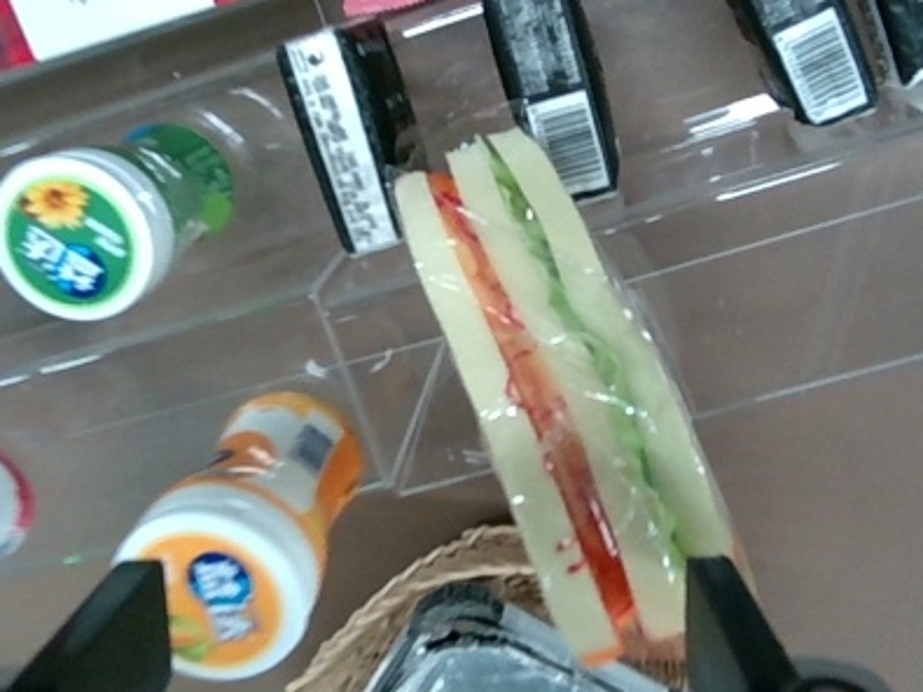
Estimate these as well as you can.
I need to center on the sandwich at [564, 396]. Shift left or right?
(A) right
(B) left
(A) right

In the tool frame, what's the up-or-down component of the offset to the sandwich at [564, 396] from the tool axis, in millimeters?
up by 7 mm

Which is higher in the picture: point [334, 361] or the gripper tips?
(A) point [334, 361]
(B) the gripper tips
(A) point [334, 361]

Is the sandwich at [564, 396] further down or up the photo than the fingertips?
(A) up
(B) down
(A) up

